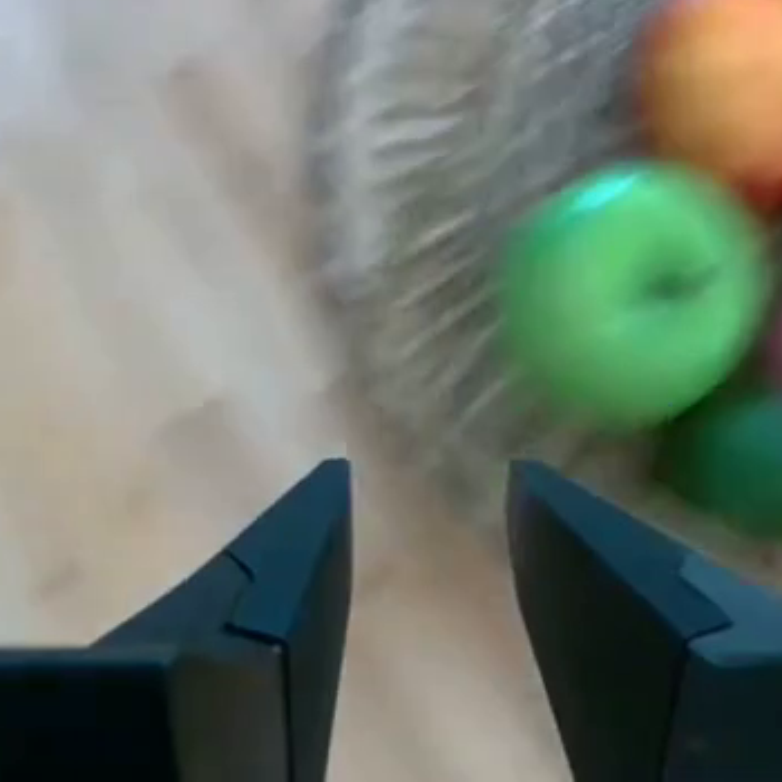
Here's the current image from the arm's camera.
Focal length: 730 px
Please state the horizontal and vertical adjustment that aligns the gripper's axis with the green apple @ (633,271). 6.1 centimeters right, 1.2 centimeters up
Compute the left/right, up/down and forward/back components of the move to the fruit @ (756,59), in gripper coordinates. 10.4 centimeters right, 7.0 centimeters up, 14.5 centimeters forward
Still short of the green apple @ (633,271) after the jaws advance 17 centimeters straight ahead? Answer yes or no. no
